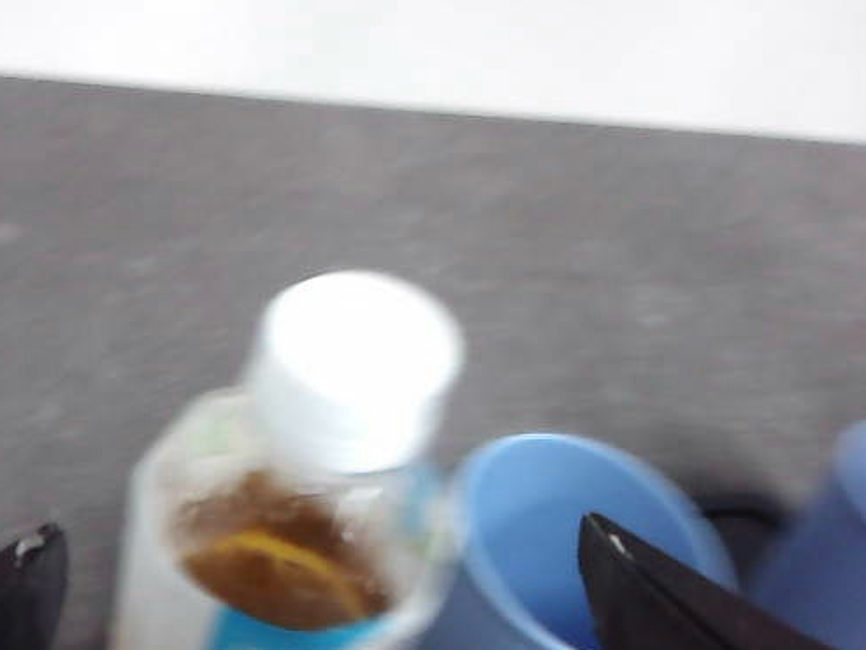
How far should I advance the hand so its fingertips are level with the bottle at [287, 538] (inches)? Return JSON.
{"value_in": 0.6}
